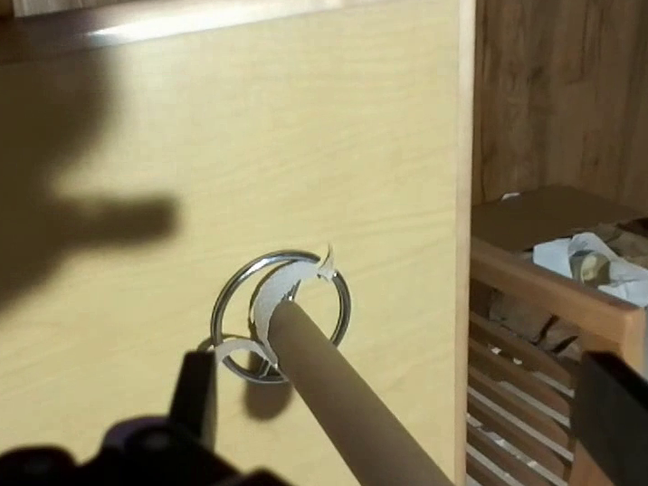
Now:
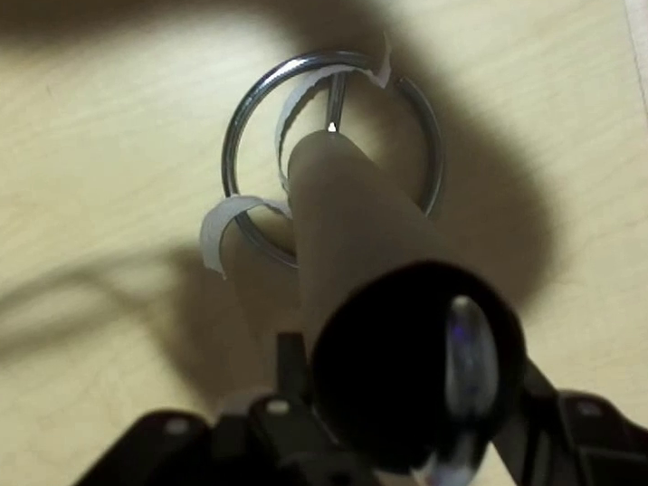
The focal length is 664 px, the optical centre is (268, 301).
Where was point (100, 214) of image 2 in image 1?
[120, 337]
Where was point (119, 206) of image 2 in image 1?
[135, 333]
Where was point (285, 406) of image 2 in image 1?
on the gripper
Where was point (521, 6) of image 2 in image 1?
[404, 238]
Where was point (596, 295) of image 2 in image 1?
[411, 398]
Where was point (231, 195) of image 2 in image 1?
[215, 331]
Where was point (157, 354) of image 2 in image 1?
hidden
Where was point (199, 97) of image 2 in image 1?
[208, 268]
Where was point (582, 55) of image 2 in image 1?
[429, 268]
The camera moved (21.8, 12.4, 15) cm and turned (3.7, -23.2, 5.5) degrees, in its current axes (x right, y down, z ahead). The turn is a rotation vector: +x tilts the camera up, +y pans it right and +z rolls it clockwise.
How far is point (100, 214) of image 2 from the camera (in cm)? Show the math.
Match in image 1: (120, 337)
Lens distortion: small
With the camera's turn undone = (120, 337) rotated by (-3.7, 23.2, -5.5) degrees = (399, 381)
Disparity in x = 399 - 100 = 299 px
Pixels from centre = 399 - 268 = 131 px
Depth = (focal length * move right - pixels from centre * move ahead) / disparity = (664 * 21.8 - 131 * 15) / 299 = (14475.2 - 1965) / 299 = 12510.2 / 299 = 41.8 cm
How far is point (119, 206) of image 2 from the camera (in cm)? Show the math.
Match in image 1: (135, 333)
Lens distortion: small
With the camera's turn undone = (135, 333) rotated by (-3.7, 23.2, -5.5) degrees = (413, 376)
Disparity in x = 413 - 119 = 294 px
Pixels from centre = 413 - 268 = 145 px
Depth = (focal length * move right - pixels from centre * move ahead) / disparity = (664 * 21.8 - 145 * 15) / 294 = (14475.2 - 2175) / 294 = 12300.2 / 294 = 41.8 cm
